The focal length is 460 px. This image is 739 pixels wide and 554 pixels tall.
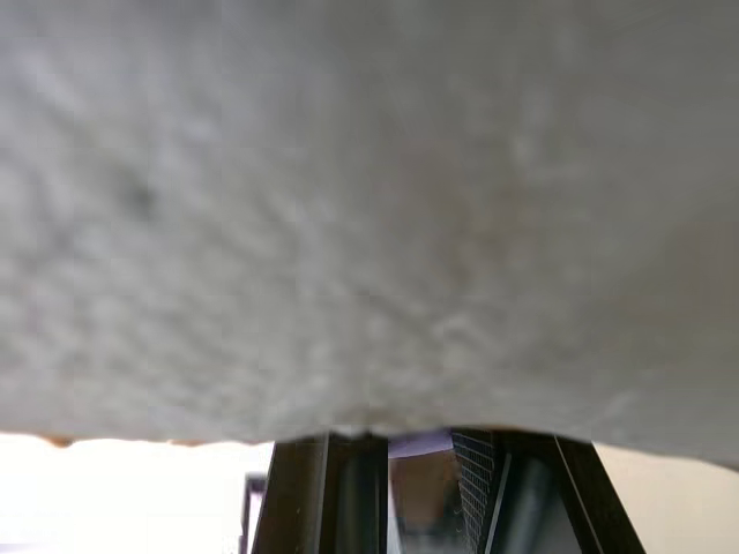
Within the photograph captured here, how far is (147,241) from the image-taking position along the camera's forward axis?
0.045m

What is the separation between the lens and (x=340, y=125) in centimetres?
4.2

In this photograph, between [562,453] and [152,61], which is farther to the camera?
[562,453]

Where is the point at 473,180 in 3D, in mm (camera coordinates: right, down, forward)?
(11, -10, 47)

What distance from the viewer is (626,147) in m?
0.045

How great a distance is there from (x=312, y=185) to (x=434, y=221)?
0.013 m

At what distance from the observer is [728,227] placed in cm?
4.7

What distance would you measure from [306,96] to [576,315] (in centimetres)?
4.0

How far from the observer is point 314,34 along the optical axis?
0.039 meters

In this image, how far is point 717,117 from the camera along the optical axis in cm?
4.3

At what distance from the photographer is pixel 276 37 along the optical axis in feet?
0.127

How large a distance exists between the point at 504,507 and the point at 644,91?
0.058 meters

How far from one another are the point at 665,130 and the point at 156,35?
48 millimetres

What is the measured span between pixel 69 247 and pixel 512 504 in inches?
2.58

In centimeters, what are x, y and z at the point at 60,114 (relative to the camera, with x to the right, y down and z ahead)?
(-2.7, -1.4, 4.0)

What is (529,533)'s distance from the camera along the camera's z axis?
0.065 meters

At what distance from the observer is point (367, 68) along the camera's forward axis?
0.040m

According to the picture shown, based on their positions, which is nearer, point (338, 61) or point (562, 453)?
point (338, 61)

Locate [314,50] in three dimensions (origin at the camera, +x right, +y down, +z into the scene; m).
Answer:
(-0.005, -0.020, 0.039)
